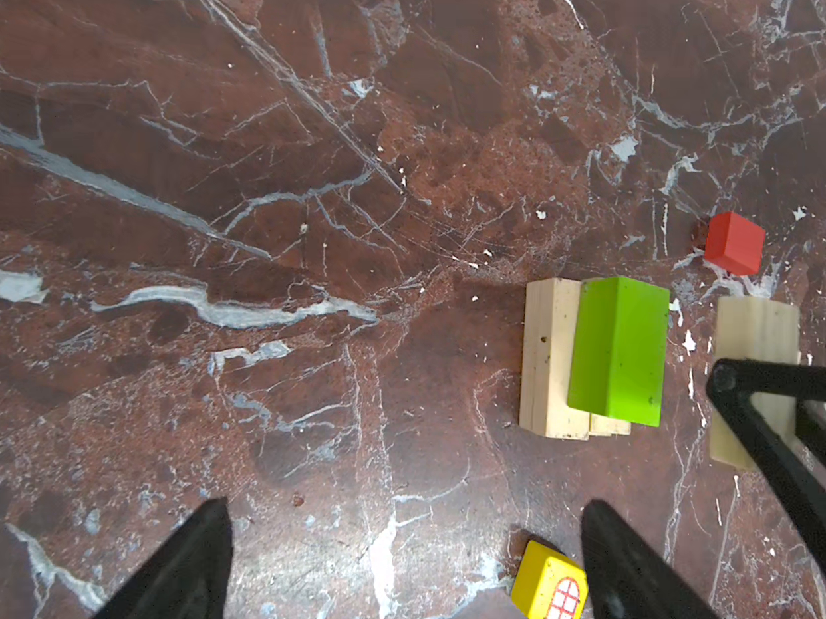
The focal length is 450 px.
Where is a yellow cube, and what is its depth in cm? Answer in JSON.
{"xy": [549, 595], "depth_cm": 22.2}
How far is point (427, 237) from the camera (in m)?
0.24
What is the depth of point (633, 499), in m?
0.26
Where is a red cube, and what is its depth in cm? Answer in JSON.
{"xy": [735, 237], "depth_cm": 29.0}
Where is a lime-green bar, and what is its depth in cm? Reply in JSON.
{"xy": [620, 337], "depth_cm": 20.3}
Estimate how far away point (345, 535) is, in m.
0.22
